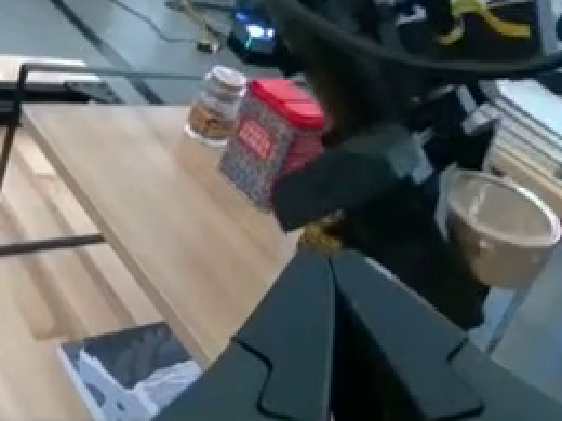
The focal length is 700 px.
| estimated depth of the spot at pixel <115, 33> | 312.5 cm |
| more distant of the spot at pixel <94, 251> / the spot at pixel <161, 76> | the spot at pixel <161, 76> |
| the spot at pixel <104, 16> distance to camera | 323.0 cm |
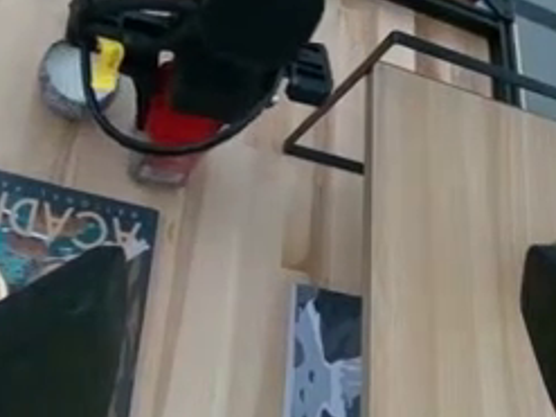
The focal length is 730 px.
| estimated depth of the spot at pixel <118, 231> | 54.2 cm |
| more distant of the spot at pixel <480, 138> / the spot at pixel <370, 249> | the spot at pixel <480, 138> |
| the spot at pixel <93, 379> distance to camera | 9.1 cm |
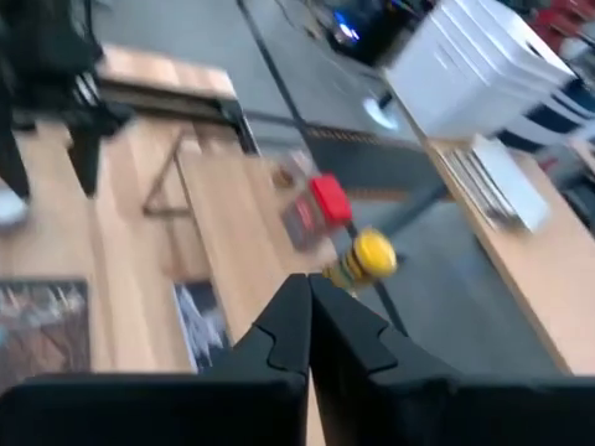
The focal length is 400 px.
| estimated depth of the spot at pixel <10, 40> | 33.3 cm |
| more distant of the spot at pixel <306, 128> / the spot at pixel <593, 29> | the spot at pixel <593, 29> |
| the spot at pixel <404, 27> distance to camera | 317.9 cm |
